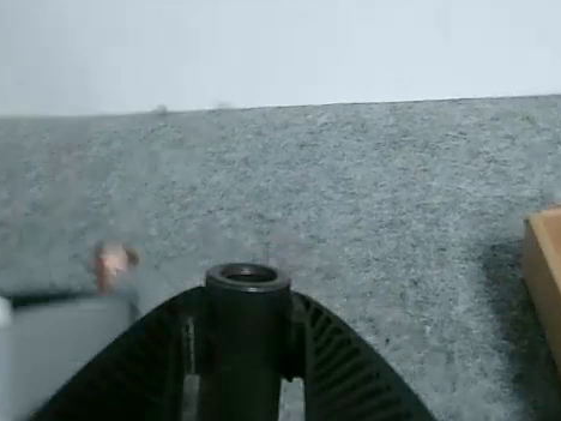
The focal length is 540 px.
The black sleeve at 241,358 has a depth from the camera of 11.7 centimetres.
The point at 139,166 lies at roughly 41.3 centimetres from the camera.
The vector from the point at 456,89 to the black sleeve at 241,358 has a length of 35.7 centimetres.
As far as I can tell, the point at 375,82 is 42.9 centimetres from the camera.
The point at 350,37 lies at a distance from the point at 309,68 of about 4.1 centimetres.
Between the point at 456,89 and the point at 399,396, the one closer to the camera is the point at 399,396.
